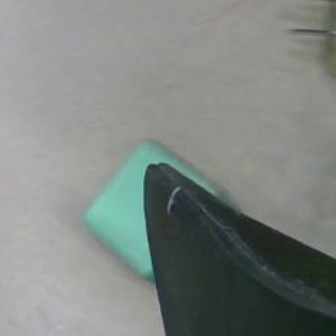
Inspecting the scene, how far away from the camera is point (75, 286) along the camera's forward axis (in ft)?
0.846

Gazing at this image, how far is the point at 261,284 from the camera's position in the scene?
8.5cm

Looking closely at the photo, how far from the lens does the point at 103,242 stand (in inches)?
10.08

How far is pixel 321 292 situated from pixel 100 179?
0.178 meters

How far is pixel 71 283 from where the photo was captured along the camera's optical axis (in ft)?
0.845

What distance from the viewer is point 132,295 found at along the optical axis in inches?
10.20

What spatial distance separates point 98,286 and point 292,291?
0.185 metres

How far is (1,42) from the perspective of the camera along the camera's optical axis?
245mm

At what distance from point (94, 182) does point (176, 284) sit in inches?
5.29

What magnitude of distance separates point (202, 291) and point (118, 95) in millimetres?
152

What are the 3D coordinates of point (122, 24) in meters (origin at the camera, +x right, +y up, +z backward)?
(-0.018, 0.058, -0.247)

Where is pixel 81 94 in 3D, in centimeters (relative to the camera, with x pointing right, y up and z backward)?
(-3.5, 3.0, -24.9)

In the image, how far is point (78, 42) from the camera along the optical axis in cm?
24.7

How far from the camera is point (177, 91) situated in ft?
0.824

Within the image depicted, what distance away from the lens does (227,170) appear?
0.838ft

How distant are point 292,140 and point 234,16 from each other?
0.175 feet

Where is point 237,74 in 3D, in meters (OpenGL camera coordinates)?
(0.026, 0.037, -0.252)

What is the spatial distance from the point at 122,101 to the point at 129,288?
76mm
